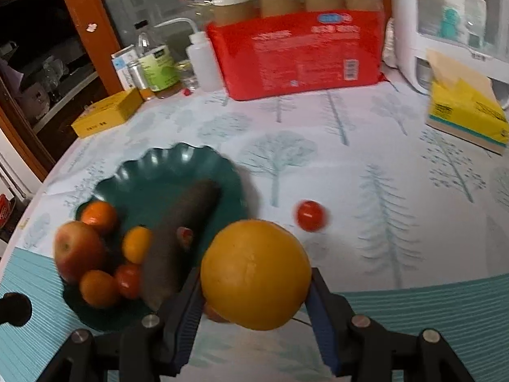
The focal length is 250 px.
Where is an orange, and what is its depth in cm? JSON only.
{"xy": [254, 274], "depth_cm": 9.4}
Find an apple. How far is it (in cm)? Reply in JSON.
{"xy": [78, 248], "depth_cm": 19.6}
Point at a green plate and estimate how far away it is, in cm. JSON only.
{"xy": [144, 186], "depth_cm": 30.7}
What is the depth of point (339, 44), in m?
0.31
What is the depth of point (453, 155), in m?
0.24
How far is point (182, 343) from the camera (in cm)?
7.4
